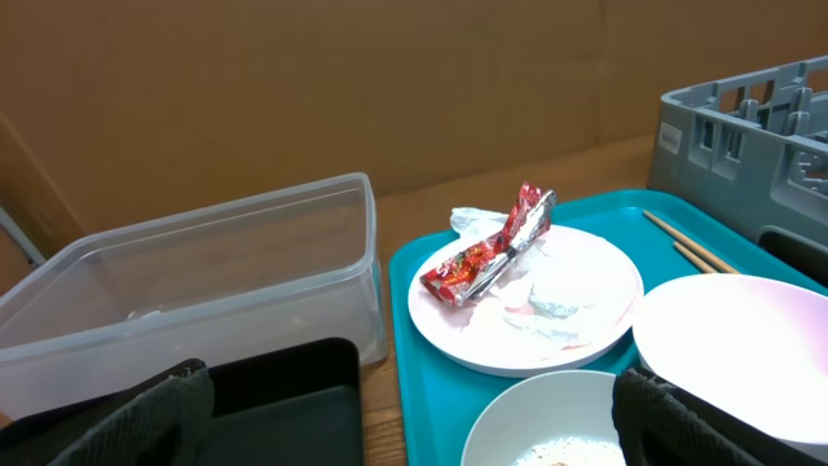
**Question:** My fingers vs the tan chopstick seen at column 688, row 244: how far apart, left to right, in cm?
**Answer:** Just about 24.6 centimeters to the right.

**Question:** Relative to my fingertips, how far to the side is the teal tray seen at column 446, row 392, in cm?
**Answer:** Should be 2.3 centimeters to the right.

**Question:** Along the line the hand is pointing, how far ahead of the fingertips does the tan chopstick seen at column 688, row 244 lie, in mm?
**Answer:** 264 millimeters in the pointing direction.

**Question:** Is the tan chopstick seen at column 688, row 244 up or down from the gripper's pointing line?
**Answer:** Shift down.

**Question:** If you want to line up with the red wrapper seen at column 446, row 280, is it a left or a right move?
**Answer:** Looks like right.

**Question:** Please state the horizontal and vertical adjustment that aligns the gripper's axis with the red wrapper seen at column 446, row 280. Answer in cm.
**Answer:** It's 2.6 centimeters to the right and 11.7 centimeters down.

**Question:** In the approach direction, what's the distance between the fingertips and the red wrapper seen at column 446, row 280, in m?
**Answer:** 0.228 meters in the pointing direction.

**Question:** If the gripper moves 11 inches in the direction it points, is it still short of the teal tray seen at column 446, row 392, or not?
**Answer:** no

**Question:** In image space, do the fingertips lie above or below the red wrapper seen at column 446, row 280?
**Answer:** In the picture, the fingertips are below the red wrapper seen at column 446, row 280.

